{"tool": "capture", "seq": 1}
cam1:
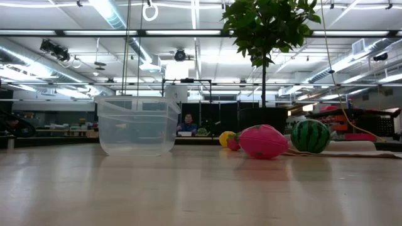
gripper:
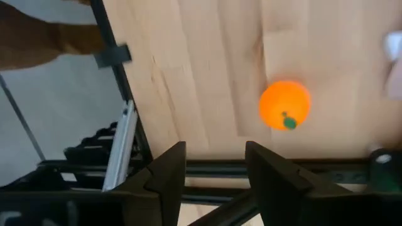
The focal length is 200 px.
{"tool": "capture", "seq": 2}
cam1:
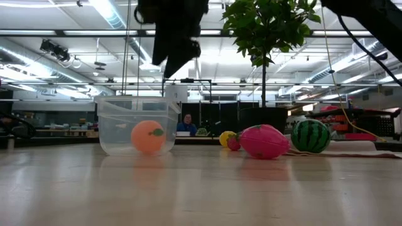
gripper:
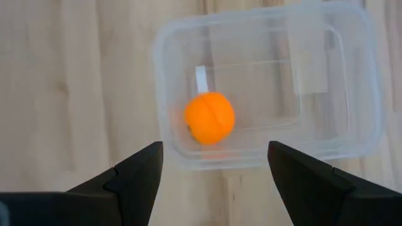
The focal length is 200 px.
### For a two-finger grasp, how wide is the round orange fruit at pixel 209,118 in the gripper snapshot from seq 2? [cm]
About 4.6 centimetres across.

